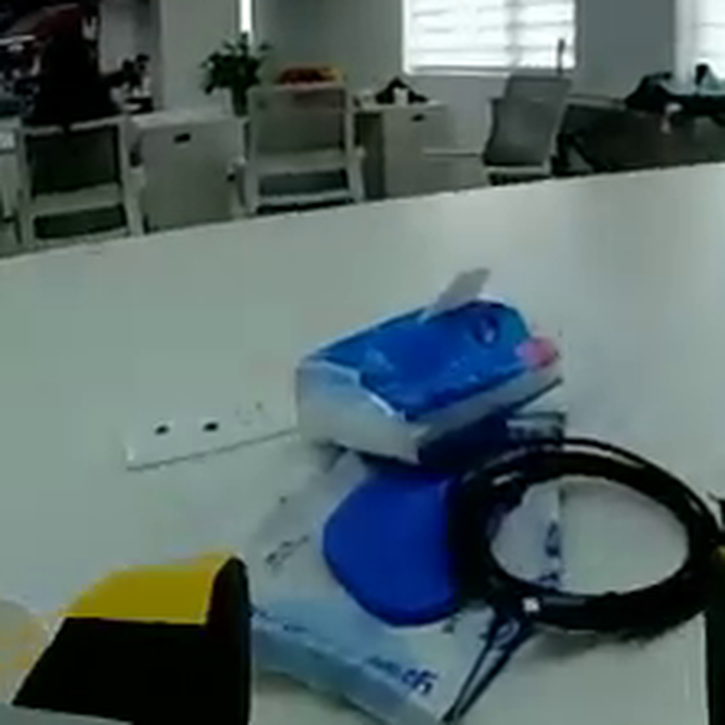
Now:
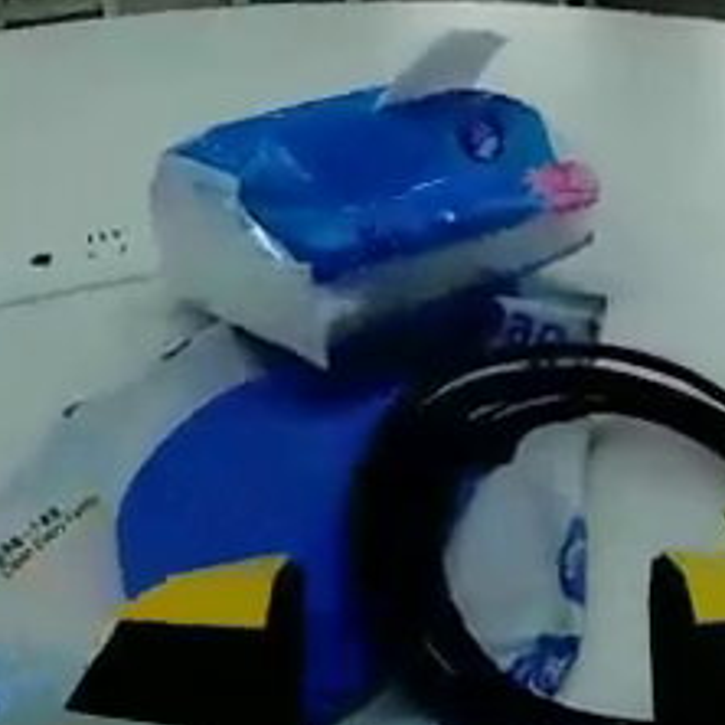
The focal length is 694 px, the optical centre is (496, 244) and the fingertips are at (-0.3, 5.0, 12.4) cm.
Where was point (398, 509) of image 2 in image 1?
[465, 524]
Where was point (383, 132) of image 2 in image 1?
[430, 336]
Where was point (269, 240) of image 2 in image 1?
[382, 402]
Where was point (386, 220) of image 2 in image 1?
[440, 385]
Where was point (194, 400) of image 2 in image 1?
[347, 488]
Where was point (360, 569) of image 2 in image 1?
[450, 548]
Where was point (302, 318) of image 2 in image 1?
[401, 440]
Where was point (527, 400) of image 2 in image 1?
[526, 471]
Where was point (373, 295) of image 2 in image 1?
[438, 424]
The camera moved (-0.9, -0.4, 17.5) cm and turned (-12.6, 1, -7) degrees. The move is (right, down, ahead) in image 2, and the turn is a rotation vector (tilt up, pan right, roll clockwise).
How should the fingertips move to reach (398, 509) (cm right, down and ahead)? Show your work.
Same point in image 1: (465, 524)
Lens distortion: too large to triangulate
Depth ≈ 15.0 cm
Right of the camera ≈ -2.2 cm
Down from the camera ≈ 6.1 cm
From the fingertips = (right, down, depth) − fingertips = (-2.2, 6.1, 15.0) − (-0.3, 5.0, 12.4) = (-1.9, 1.1, 2.6) cm
Between the fingers? no
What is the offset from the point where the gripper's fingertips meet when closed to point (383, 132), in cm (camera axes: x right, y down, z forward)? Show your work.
Same point in image 1: (430, 336)
Lens distortion: small
Without the rotation = (430, 336) rotated by (12.6, -1, 7) degrees = (417, 174)
Parallax in y = 174 − 132 = 42 px
Pixels from centre = 174 − 244 = -70 px
Depth = (focal length × move down − pixels from centre × move ahead) ÷ parallax = (694 × (-0.4) − (-70) × 17.5) ÷ 42 = (-277.6 − (-1225)) ÷ 42 = 947.4 ÷ 42 = 22.6 cm
Right of the camera = (x − centre x) × depth ÷ focal length = (383 − 496) × 22.6 ÷ 694 = -3.7 cm
Down from the camera = (y − centre y) × depth ÷ focal length = (132 − 244) × 22.6 ÷ 694 = -3.6 cm
From the fingertips = (right, down, depth) − fingertips = (-3.7, -3.6, 22.6) − (-0.3, 5.0, 12.4) = (-3.4, -8.6, 10.2) cm
Between the fingers? no
